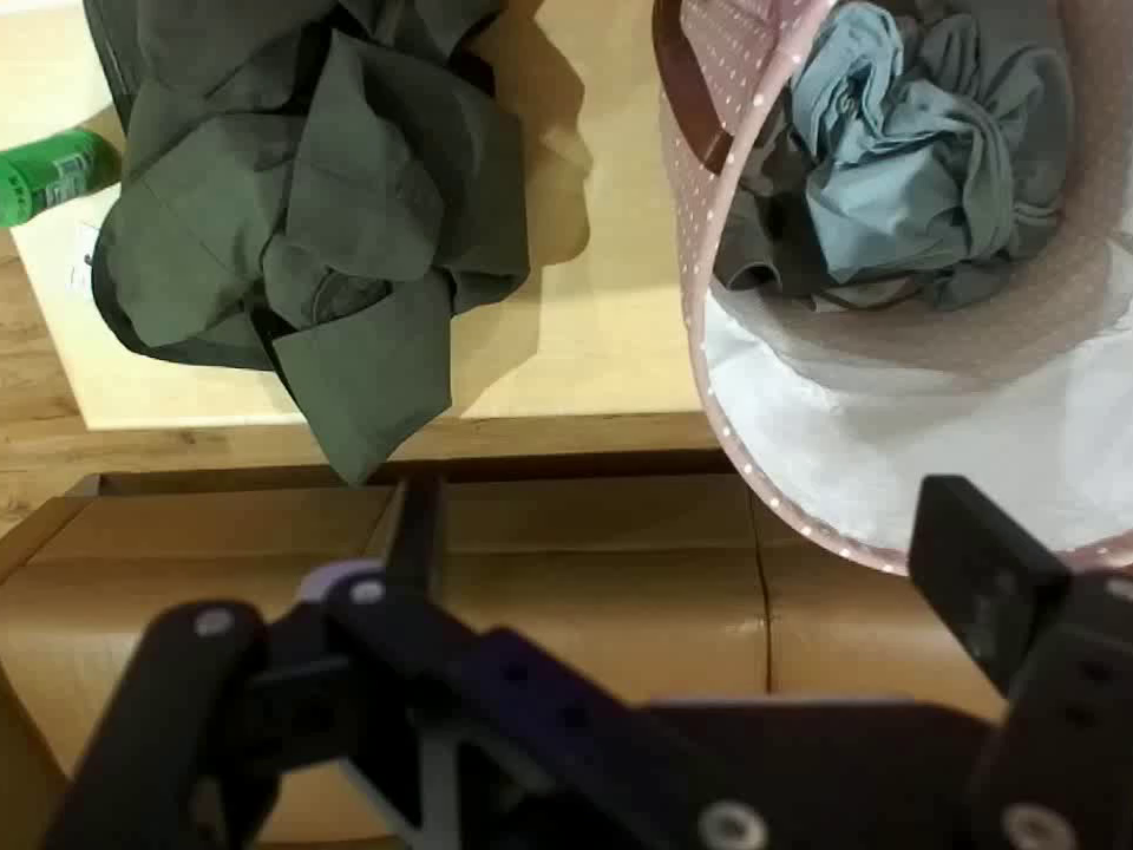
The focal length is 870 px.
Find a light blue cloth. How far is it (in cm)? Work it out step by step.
Position in the image: (935, 102)
Edges: (809, 154), (1067, 154)
Apparent size = 1067 - 809 = 258 px
True size ≈ 19.8 cm
Distance = focal length * true size / apparent size = 870 * 19.8 / 258 = 66.8 cm
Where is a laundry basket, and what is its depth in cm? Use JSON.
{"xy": [1076, 391], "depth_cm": 55.4}
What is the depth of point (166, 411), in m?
1.043
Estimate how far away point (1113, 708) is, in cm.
8.6
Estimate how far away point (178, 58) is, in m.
0.721
